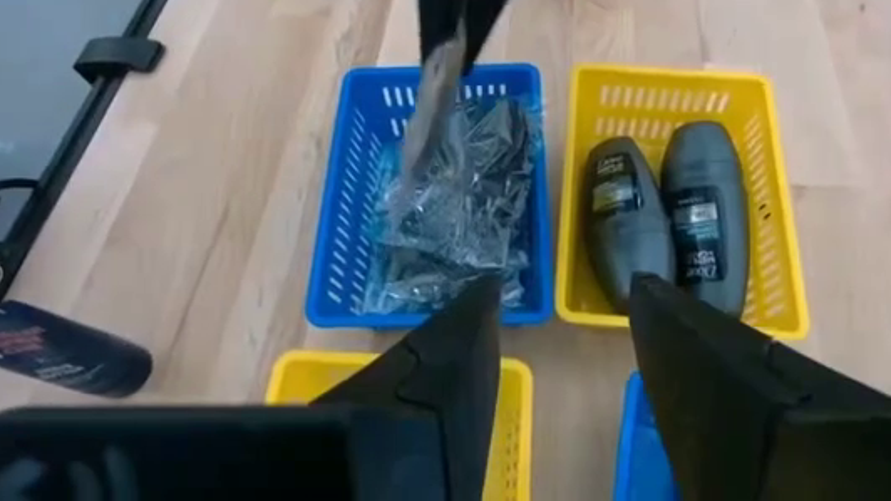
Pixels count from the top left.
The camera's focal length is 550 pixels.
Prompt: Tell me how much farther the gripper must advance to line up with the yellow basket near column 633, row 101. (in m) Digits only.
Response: 0.229

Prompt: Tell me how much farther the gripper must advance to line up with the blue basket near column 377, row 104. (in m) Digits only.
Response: 0.231

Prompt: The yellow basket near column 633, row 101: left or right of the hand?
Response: right

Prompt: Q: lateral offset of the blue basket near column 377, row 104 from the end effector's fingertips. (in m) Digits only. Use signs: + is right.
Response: -0.093

